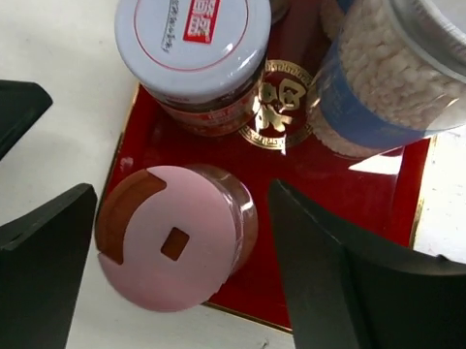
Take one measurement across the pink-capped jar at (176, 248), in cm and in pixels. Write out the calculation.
Physical size: about 4.5 cm
Edge pixels: (174, 166), (179, 311)
Apparent size = sqrt((179 - 174)^2 + (311 - 166)^2) = 145 px
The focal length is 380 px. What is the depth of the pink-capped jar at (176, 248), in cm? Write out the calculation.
Depth = focal length * physical size / apparent size = 380 * 4.5 / 145 = 11.8 cm
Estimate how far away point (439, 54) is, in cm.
8.6
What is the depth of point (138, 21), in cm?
14.8
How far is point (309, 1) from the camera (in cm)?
23.9
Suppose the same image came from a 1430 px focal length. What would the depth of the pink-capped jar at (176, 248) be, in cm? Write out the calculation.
Depth = focal length * physical size / apparent size = 1430 * 4.5 / 145 = 44.4 cm
